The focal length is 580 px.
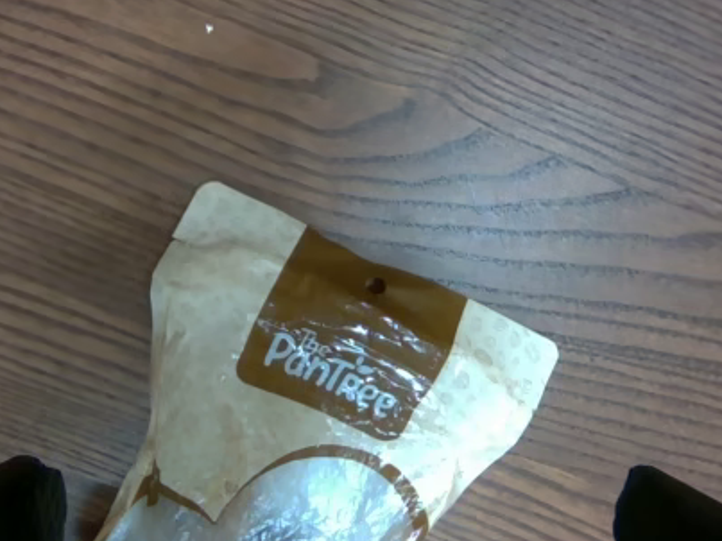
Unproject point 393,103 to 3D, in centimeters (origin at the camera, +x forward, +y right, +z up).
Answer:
(23.0, 1.2, 6.5)

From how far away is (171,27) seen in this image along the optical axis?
222 millimetres

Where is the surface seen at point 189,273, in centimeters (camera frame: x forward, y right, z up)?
(21.0, -6.3, -0.1)

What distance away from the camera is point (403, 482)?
0.740 feet

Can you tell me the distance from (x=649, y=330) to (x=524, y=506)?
91mm

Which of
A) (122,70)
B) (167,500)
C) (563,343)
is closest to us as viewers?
(167,500)

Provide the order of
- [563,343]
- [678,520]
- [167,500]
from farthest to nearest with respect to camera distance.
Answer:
[563,343] > [167,500] > [678,520]

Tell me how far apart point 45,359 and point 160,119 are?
108 mm

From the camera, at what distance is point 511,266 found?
0.239m

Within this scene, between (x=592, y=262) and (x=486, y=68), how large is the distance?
0.088 metres

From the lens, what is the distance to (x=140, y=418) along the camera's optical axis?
0.236 m

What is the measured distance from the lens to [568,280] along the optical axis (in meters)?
0.241

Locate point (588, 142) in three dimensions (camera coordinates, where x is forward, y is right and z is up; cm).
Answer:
(23.6, 9.0, 5.1)

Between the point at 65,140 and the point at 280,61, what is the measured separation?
89 mm

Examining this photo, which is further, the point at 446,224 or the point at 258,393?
the point at 446,224

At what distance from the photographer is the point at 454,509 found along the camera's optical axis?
0.813ft

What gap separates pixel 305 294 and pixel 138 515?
10.2 cm

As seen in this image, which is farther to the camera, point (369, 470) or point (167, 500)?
point (369, 470)

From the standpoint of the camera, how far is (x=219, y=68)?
0.224 meters

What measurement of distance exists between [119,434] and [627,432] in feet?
0.704

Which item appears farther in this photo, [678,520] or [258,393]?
[258,393]

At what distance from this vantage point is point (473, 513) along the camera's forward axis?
249mm

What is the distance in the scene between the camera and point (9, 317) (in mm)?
228
